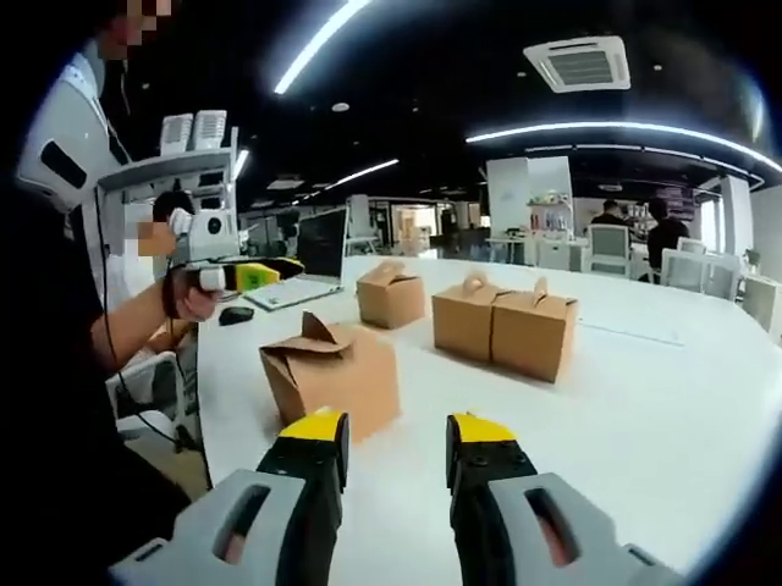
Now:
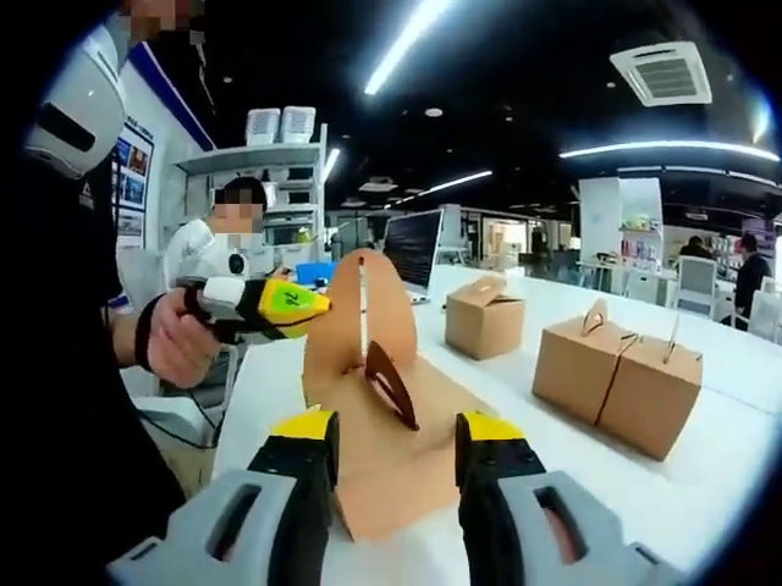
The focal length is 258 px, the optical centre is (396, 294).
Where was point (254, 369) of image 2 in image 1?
[209, 368]
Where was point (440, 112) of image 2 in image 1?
[347, 107]
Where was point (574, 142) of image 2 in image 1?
[482, 127]
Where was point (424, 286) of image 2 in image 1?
[337, 276]
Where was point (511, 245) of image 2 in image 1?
[421, 229]
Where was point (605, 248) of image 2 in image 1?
[515, 223]
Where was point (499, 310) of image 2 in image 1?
[399, 287]
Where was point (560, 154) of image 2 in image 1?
[467, 139]
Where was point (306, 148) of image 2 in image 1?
[217, 153]
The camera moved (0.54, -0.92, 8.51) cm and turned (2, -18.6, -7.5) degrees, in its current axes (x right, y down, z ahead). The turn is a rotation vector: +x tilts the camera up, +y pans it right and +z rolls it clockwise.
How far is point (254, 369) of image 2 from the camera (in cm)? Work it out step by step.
Same point in image 1: (209, 368)
Lens distortion: too large to triangulate
Estimated depth ≈ 33.1 cm
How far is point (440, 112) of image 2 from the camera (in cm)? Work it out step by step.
Same point in image 1: (347, 107)
Lens distortion: too large to triangulate
Estimated depth ≈ 277.1 cm
